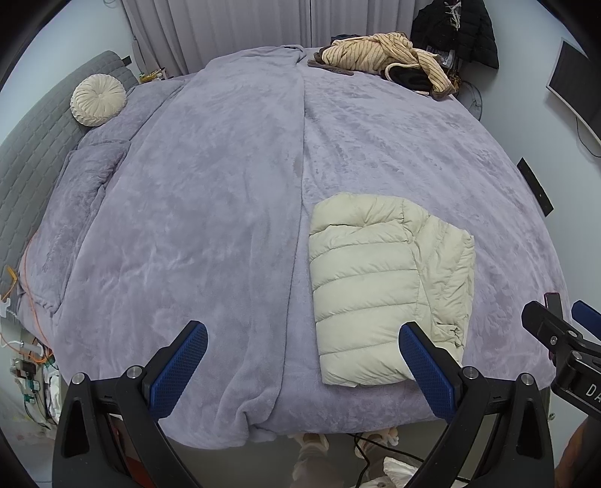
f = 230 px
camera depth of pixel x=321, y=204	36.6 centimeters.
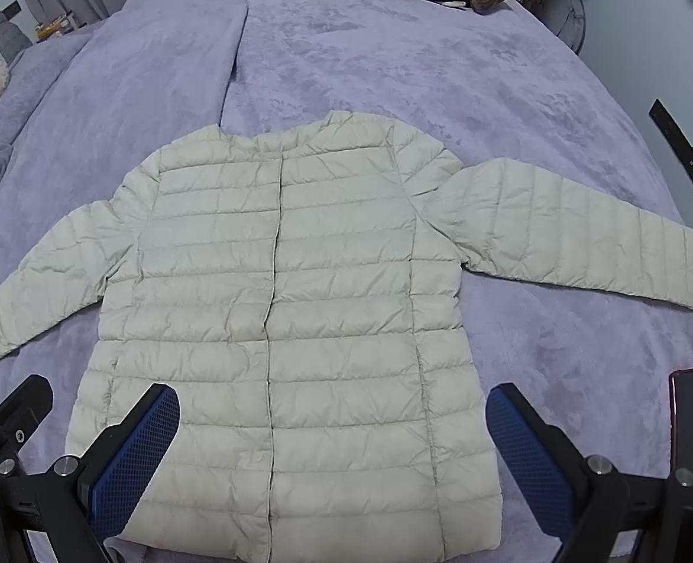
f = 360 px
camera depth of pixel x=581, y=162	44.6 centimeters.
